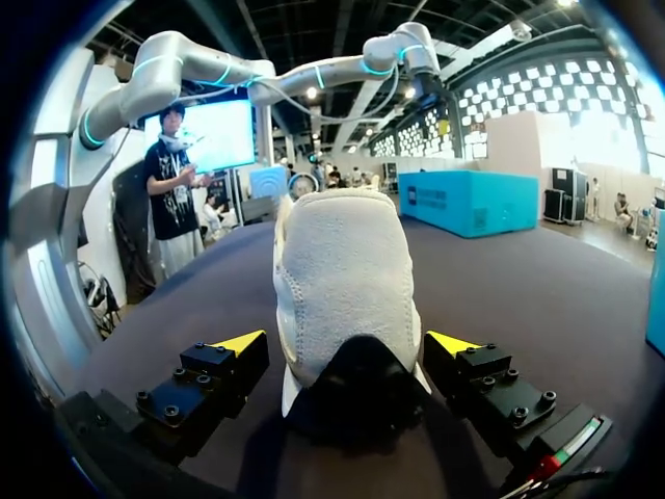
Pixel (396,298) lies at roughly 2.8 inches from the camera.
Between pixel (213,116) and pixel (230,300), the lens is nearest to pixel (230,300).
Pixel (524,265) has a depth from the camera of 10.1 inches.
